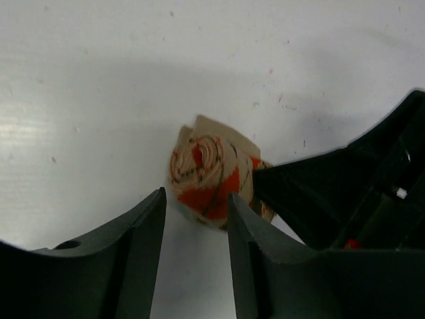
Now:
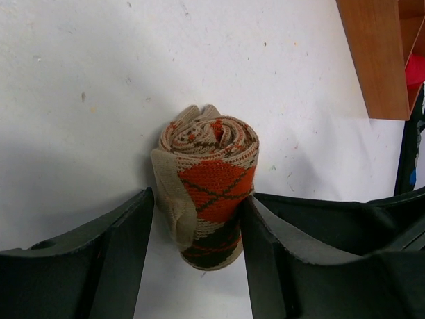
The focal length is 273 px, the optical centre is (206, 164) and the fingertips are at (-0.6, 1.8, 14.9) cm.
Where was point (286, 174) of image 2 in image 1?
[275, 99]
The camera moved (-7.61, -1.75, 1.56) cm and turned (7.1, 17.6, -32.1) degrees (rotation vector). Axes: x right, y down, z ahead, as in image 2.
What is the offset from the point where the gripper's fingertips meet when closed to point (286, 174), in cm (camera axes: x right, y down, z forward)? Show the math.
Match in image 1: (275, 99)
Lens distortion: small
With the camera's turn undone = (275, 99) rotated by (-7.1, -17.6, 32.1) degrees = (207, 156)
Disparity in x = 207 - 286 = -79 px
Pixels from centre = 207 - 206 = 1 px
Depth = (focal length · move right - pixels from centre · move ahead) / disparity = (273 · (-7.61) - 1 · 1.56) / (-79) = (-2077.53 - 1.56) / (-79) = -2079.09 / (-79) = 26.3 cm
Right of the camera = (x - centre x) · depth / focal length = (286 - 206) · 26.3 / 273 = 7.7 cm
Down from the camera = (y - centre y) · depth / focal length = (174 - 164) · 26.3 / 273 = 1.0 cm
From the fingertips = (right, down, depth) - fingertips = (7.7, 1.0, 26.3) - (-0.6, 1.8, 14.9) = (8.3, -0.8, 11.4) cm
Between the fingers? no
